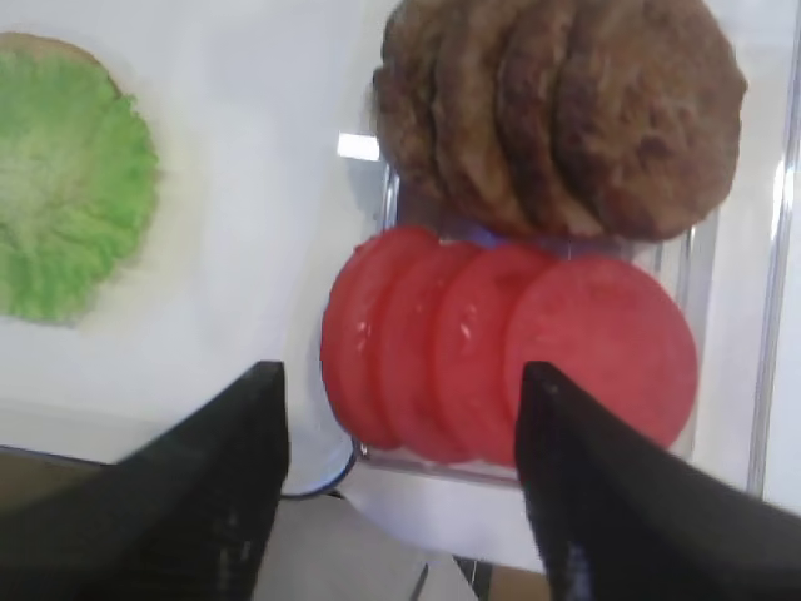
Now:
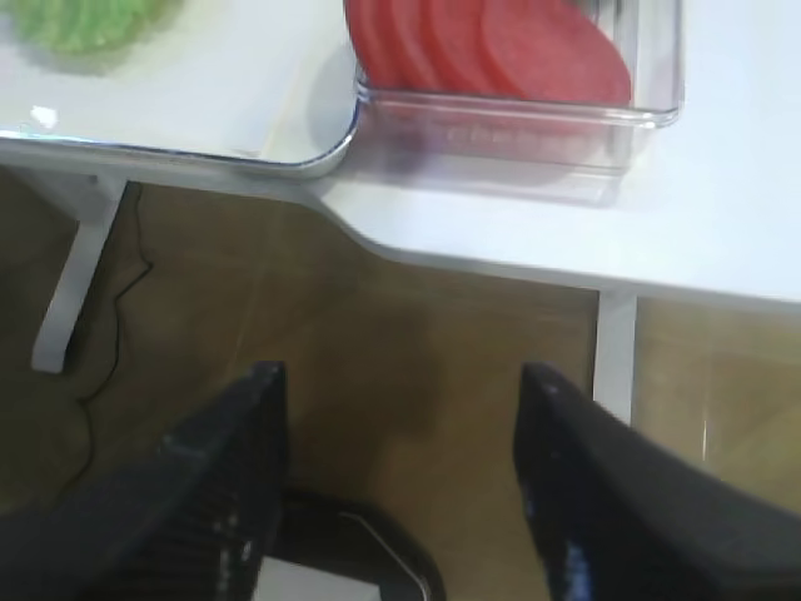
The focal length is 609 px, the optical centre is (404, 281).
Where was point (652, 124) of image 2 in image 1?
hidden
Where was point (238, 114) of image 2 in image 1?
[226, 377]
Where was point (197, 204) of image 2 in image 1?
hidden
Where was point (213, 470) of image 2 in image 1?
on the gripper
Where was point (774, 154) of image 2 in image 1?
out of view
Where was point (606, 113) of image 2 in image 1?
hidden
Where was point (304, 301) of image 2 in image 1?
hidden
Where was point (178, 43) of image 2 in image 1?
[146, 280]
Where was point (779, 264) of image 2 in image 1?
out of view
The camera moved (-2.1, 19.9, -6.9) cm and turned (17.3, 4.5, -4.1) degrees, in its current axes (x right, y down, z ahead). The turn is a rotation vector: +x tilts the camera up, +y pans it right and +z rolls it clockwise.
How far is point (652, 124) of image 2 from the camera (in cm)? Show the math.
Same point in image 1: hidden, so can't triangulate
Depth by eye ≈ 24.2 cm
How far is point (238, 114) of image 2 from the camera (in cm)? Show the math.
Same point in image 1: (226, 377)
Lens distortion: small
Corrected for the turn = (226, 377) rotated by (-17.3, -4.5, 4.1) degrees = (137, 570)
Parallax in y = 570 - 114 = 456 px
Pixels from centre = 570 - 281 = 289 px
Depth = (focal length · move down - pixels from centre · move ahead) / parallax = (609 · 19.9 - 289 · (-6.9)) / 456 = (12119.1 - (-1994.1)) / 456 = 14113.2 / 456 = 31.0 cm
